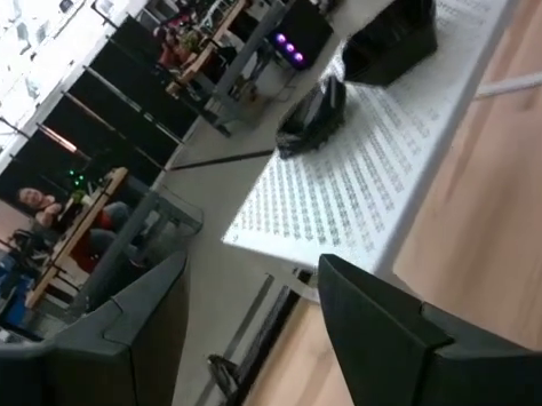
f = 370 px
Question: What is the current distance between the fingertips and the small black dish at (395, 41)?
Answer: 12.7 inches.

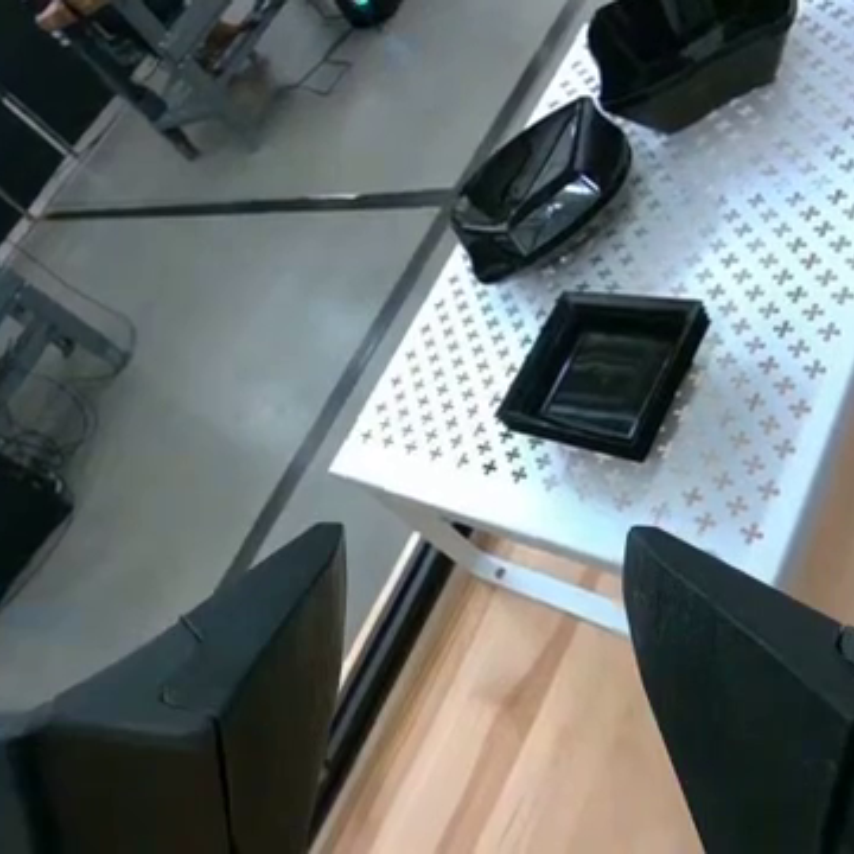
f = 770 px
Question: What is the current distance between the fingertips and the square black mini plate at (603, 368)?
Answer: 7.8 inches.

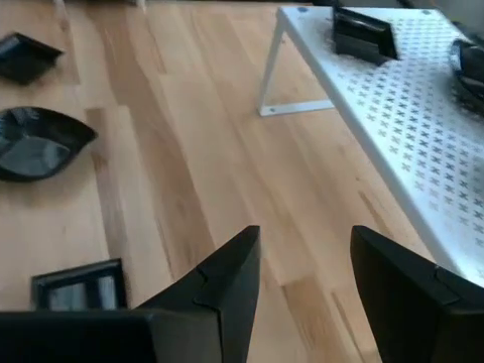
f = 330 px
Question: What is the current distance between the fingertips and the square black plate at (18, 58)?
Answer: 16.7 inches.

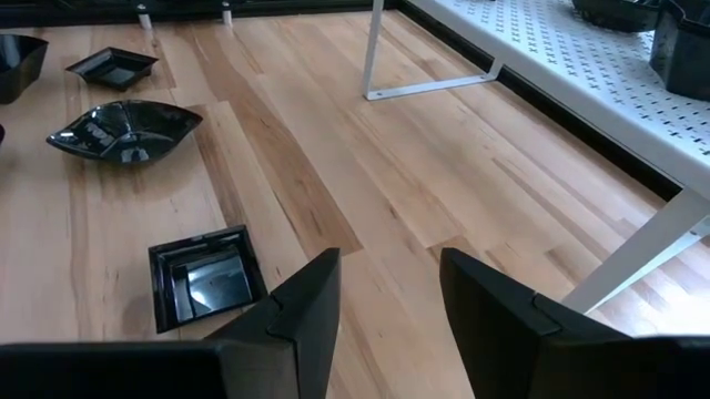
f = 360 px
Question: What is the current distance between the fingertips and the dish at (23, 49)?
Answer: 17.7 inches.

